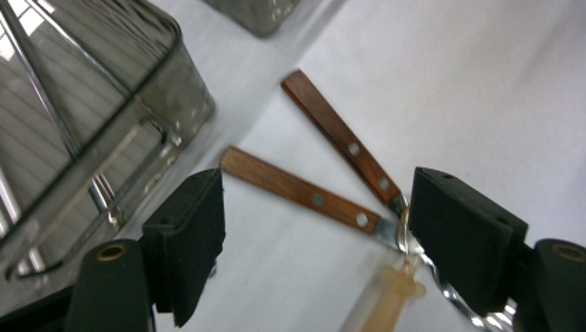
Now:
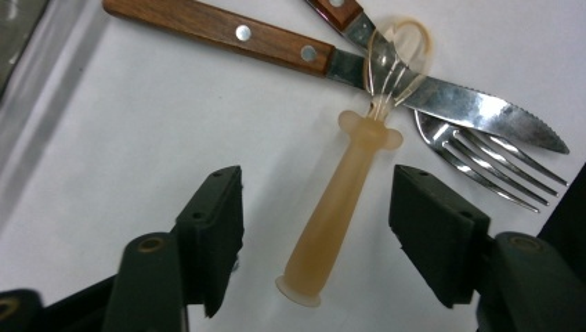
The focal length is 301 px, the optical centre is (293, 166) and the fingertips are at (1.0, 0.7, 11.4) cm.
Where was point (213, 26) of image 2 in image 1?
[296, 192]
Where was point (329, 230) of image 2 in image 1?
out of view
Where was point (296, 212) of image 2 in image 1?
out of view
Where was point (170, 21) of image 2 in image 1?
[266, 183]
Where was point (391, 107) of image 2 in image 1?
[419, 265]
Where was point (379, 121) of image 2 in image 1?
[410, 276]
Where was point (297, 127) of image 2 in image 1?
[346, 268]
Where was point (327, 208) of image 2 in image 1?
out of view
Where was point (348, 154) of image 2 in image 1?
[385, 295]
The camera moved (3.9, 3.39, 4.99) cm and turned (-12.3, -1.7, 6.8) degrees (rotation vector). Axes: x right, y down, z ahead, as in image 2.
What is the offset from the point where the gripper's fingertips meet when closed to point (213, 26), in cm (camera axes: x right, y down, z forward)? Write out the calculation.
Match in image 1: (296, 192)
Lens distortion: small
With the camera's turn undone = (296, 192) rotated by (12.3, 1.7, -6.8) degrees = (304, 126)
Shift in y = 126 - 26 = 100 px
Pixels from centre = 126 - 166 = -40 px
Depth = (focal length * move down - pixels from centre * move ahead) / shift = (301 * 3.39 - (-40) * 4.99) / 100 = (1020.39 - (-199.6)) / 100 = 1219.99 / 100 = 12.2 cm
Right of the camera = (x - centre x) * depth / focal length = (213 - 293) * 12.2 / 301 = -3.2 cm
Down from the camera = (y - centre y) * depth / focal length = (26 - 166) * 12.2 / 301 = -5.7 cm
Offset = (right, down, depth) - fingertips = (-3.2, -5.7, 12.2) - (1.0, 0.7, 11.4) = (-4.2, -6.4, 0.8) cm
Between the fingers? no
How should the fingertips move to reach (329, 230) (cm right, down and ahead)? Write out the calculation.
Match in image 1: out of view, so can't triangulate
Estimated depth: about 12.3 cm
Right of the camera = (x - centre x) * depth / focal length = (329 - 293) * 12.3 / 301 = 1.5 cm
Down from the camera = (y - centre y) * depth / focal length = (230 - 166) * 12.3 / 301 = 2.6 cm
Offset = (right, down, depth) - fingertips = (1.5, 2.6, 12.3) - (1.0, 0.7, 11.4) = (0.5, 1.9, 0.9) cm
Between the fingers? no
